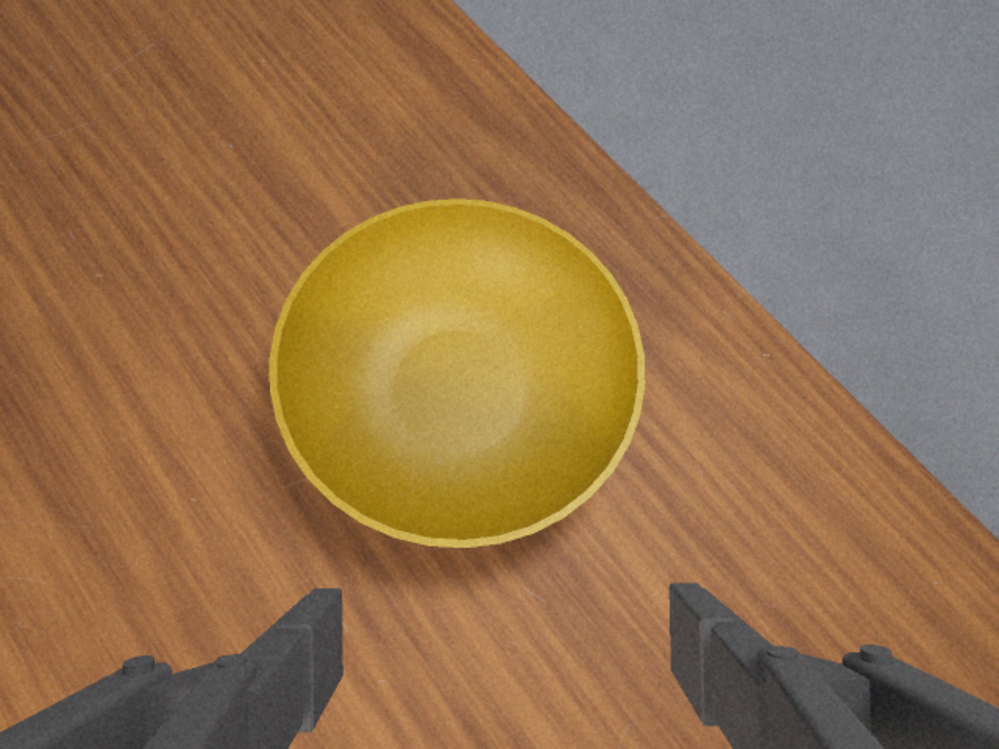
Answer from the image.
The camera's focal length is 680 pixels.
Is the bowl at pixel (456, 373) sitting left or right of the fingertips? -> left
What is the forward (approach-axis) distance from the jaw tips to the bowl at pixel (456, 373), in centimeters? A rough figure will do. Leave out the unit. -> 17
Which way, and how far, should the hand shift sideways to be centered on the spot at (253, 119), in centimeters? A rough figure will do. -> left by 14
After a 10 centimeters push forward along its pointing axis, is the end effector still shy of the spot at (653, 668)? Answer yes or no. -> yes
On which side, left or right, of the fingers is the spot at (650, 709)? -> right
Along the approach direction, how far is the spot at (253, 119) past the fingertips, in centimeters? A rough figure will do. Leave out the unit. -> 22
